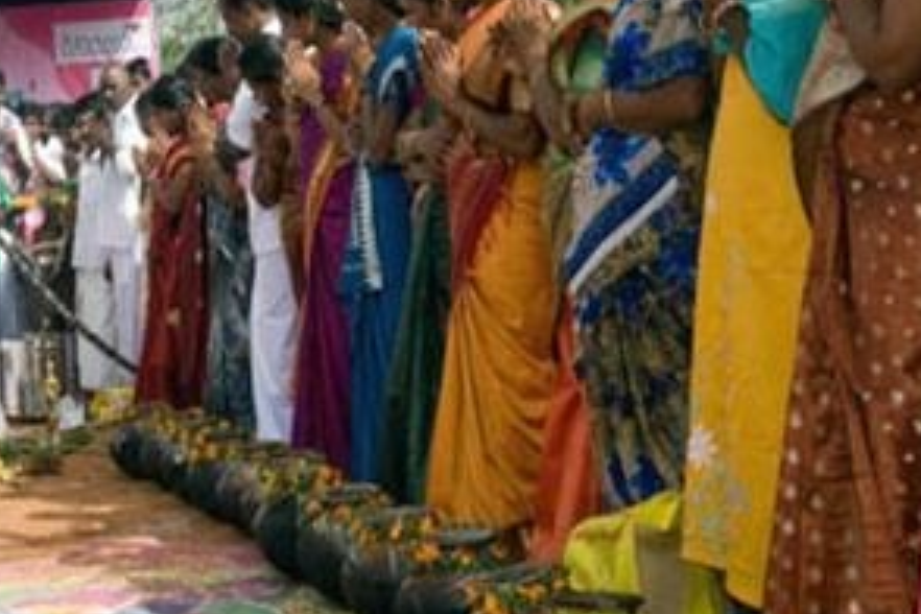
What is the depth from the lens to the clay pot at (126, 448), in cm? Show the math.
Edges: (132, 426), (131, 476)
Real size across the line of sight ≈ 24.3 cm
Size in the image = √((132 − 131)² + (476 − 426)²) = 50 px
Focal length ≈ 1690 px
Depth = focal length × real size ÷ size in the image = 1690 × 24.3 ÷ 50 = 821.3 cm
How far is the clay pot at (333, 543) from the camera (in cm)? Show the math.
Edges: (360, 483), (308, 584)
Real size across the line of sight ≈ 34.8 cm
Size in the image = √((360 − 308)² + (584 − 483)²) = 114 px
Depth = focal length × real size ÷ size in the image = 1690 × 34.8 ÷ 114 = 515.9 cm
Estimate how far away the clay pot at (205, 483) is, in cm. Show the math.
Edges: (212, 459), (203, 511)
Real size across the line of sight ≈ 21.3 cm
Size in the image = √((212 − 203)² + (511 − 459)²) = 53 px
Depth = focal length × real size ÷ size in the image = 1690 × 21.3 ÷ 53 = 679.2 cm
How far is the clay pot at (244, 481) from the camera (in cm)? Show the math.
Edges: (273, 443), (223, 520)
Real size across the line of sight ≈ 34.6 cm
Size in the image = √((273 − 223)² + (520 − 443)²) = 92 px
Depth = focal length × real size ÷ size in the image = 1690 × 34.6 ÷ 92 = 635.6 cm
